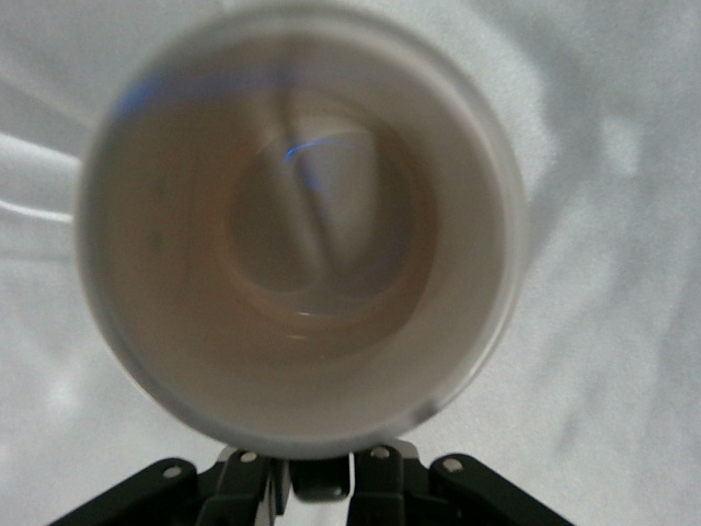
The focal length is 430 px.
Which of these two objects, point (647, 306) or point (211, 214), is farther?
point (647, 306)

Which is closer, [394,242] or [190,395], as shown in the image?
[190,395]

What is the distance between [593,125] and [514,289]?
74 millimetres

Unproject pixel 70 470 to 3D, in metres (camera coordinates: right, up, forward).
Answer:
(-0.125, -0.091, 0.185)

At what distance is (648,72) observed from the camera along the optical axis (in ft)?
0.549

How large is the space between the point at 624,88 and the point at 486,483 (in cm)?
16.0

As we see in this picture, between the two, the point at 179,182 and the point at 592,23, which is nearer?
the point at 179,182

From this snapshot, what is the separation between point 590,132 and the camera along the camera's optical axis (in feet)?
0.559

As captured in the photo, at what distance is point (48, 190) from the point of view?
165 mm

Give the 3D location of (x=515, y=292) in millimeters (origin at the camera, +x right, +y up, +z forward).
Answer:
(65, -11, 170)

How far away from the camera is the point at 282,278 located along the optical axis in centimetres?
15.4

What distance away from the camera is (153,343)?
10.4 centimetres

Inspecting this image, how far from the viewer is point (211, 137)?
128 mm

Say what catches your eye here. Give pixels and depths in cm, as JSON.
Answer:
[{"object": "mug", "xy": [301, 230], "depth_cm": 15.1}]

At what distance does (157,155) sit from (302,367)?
7.3cm

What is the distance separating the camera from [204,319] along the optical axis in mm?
123

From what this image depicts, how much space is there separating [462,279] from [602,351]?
0.256 ft

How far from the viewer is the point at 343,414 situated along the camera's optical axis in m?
0.109
